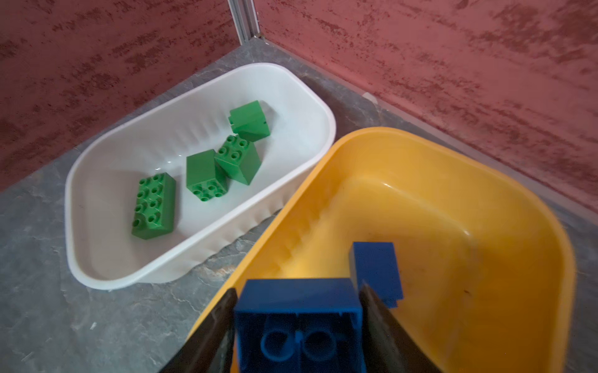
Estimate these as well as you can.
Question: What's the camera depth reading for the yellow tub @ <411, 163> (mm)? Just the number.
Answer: 192

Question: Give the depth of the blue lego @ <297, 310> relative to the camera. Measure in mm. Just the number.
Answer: 75

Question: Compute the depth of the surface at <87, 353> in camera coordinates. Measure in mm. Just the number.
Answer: 185

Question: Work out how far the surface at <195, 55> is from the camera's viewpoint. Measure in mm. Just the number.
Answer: 417

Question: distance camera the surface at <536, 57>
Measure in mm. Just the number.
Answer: 178

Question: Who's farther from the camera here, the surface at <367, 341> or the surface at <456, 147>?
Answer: surface at <456, 147>

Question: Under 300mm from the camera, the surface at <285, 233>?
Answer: Yes.

